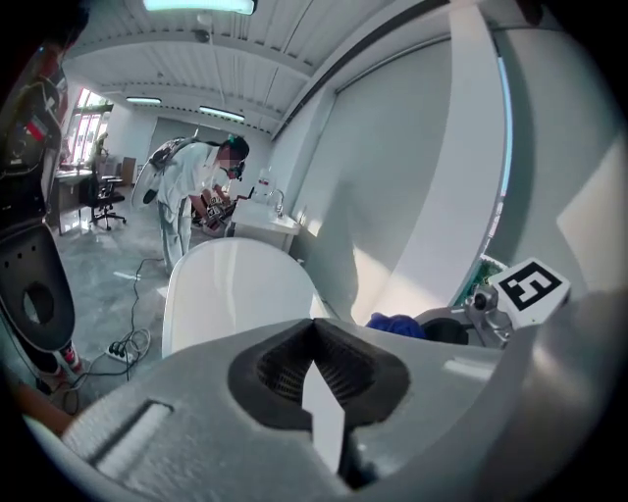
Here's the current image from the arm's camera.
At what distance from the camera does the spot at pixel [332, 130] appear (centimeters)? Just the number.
133.6
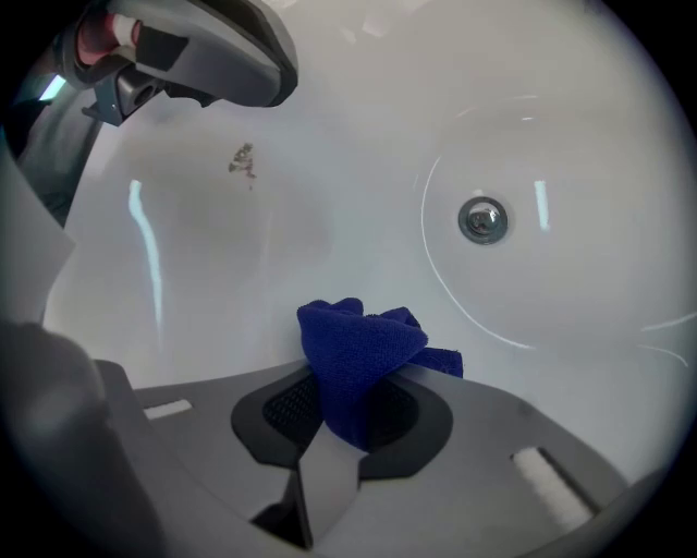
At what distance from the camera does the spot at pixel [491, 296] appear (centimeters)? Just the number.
16.2
